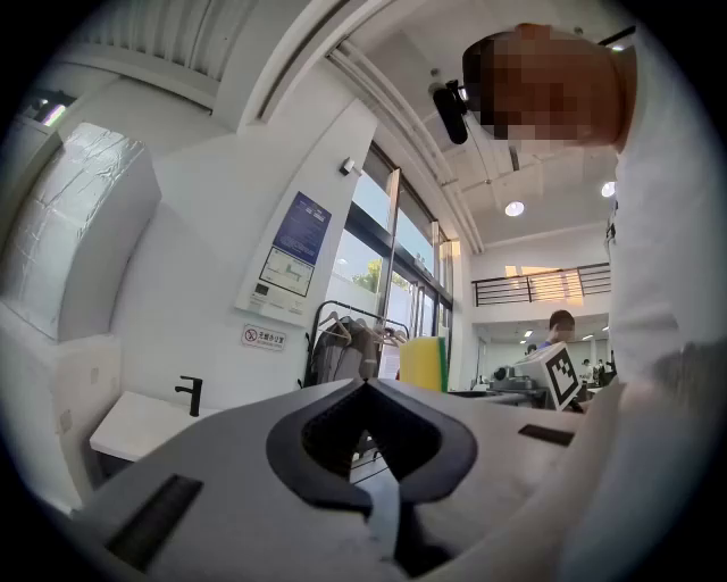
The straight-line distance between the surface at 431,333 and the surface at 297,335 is two hundred seventy-four centimetres.
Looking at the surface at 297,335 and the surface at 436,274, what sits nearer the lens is the surface at 297,335.
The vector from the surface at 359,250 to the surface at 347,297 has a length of sixty-five centimetres.
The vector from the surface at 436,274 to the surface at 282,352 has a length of three hundred forty-one centimetres.
